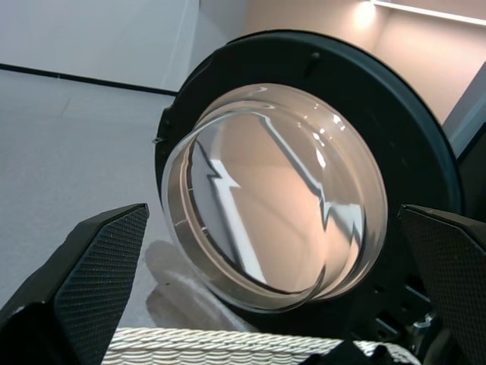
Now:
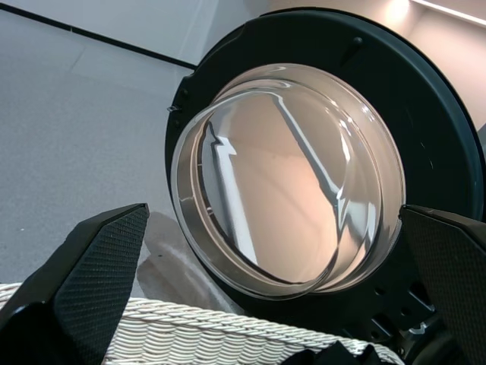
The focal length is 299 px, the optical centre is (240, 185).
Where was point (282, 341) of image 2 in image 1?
[287, 352]
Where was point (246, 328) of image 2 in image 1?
[249, 344]
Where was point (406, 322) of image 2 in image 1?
[409, 316]
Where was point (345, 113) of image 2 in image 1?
[317, 125]
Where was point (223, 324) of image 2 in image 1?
[226, 343]
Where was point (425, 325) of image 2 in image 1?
[430, 318]
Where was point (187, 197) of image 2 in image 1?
[180, 220]
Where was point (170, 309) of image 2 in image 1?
[171, 334]
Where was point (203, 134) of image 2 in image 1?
[189, 160]
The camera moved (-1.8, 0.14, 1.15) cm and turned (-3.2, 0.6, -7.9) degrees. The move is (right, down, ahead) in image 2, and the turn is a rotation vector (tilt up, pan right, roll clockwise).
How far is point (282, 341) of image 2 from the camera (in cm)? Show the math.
In image 1: (287, 352)
Lens distortion: small
Corrected for the turn = (287, 352) rotated by (3.2, -0.6, 7.9) degrees = (261, 335)
Parallax in x = 261 - 282 = -21 px
Pixels from centre = 261 - 240 = 21 px
Depth = (focal length × move right - pixels from centre × move ahead) / parallax = (299 × (-1.8) - 21 × 1.15) / (-21) = (-538.2 - 24.15) / (-21) = -562.35 / (-21) = 26.8 cm
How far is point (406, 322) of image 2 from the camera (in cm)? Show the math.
In image 1: (409, 316)
Lens distortion: small
Corrected for the turn = (409, 316) rotated by (3.2, -0.6, 7.9) degrees = (383, 317)
Parallax in x = 383 - 406 = -23 px
Pixels from centre = 383 - 240 = 143 px
Depth = (focal length × move right - pixels from centre × move ahead) / parallax = (299 × (-1.8) - 143 × 1.15) / (-23) = (-538.2 - 164.45) / (-23) = -702.65 / (-23) = 30.6 cm
